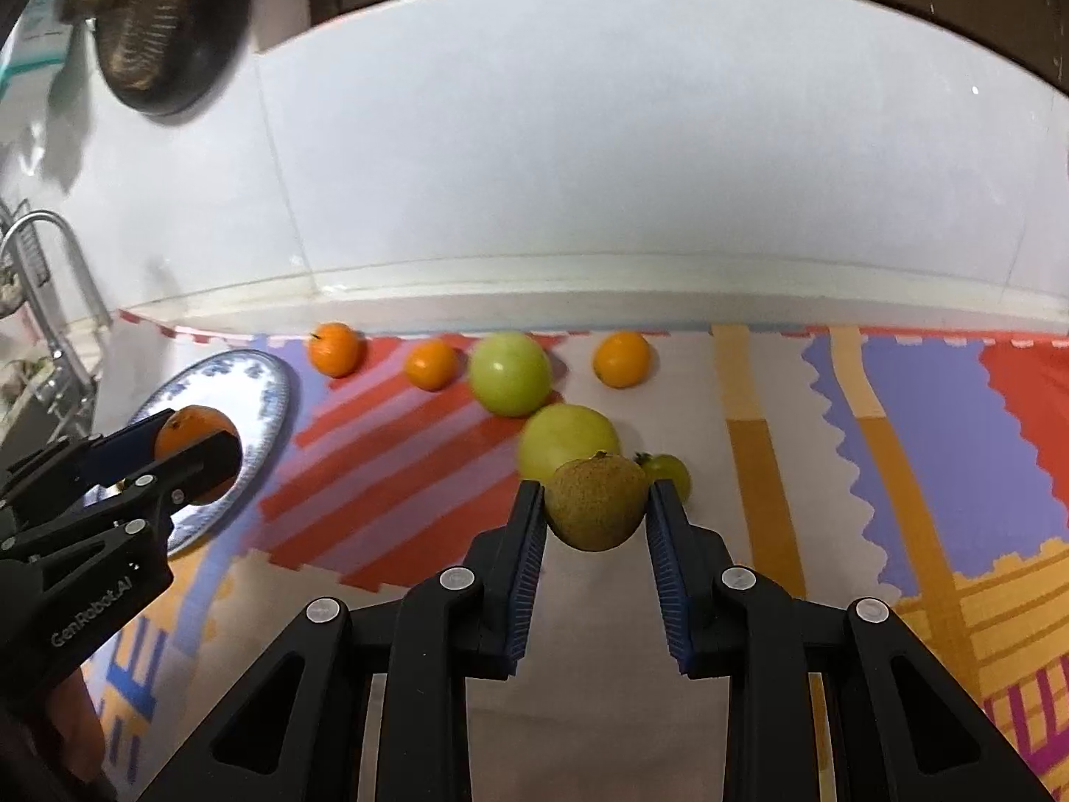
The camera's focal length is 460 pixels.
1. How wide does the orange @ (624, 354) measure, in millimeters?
Roughly 34 mm
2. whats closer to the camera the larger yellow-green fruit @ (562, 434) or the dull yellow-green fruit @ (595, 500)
The dull yellow-green fruit
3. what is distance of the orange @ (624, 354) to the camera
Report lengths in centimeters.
Roughly 27.2 cm
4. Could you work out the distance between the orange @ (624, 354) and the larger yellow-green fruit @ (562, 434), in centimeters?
Roughly 8.6 cm
